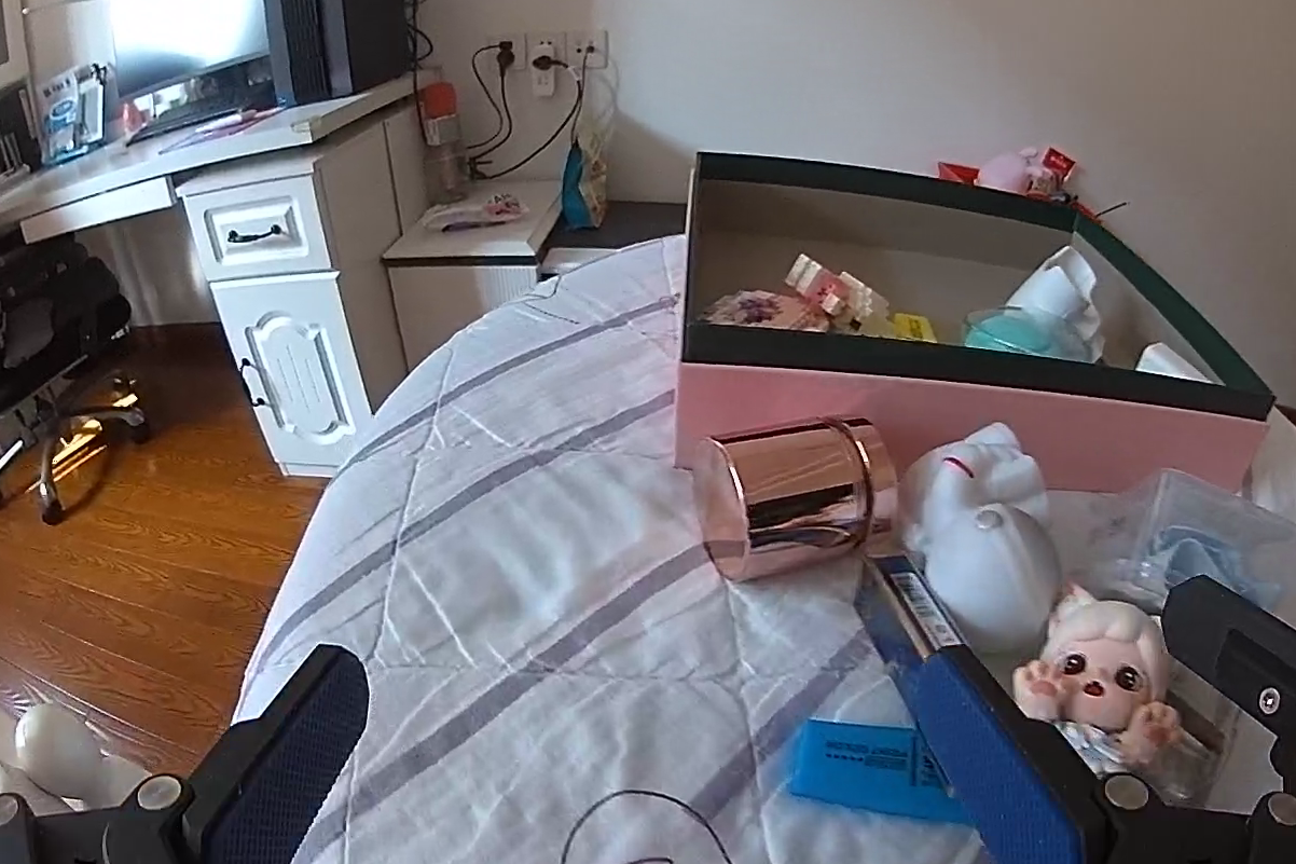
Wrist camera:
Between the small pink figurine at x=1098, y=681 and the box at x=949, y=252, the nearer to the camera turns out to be the small pink figurine.
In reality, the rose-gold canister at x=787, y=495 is 4.2 centimeters wide.
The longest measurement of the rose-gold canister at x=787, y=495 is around 6.2 centimeters.
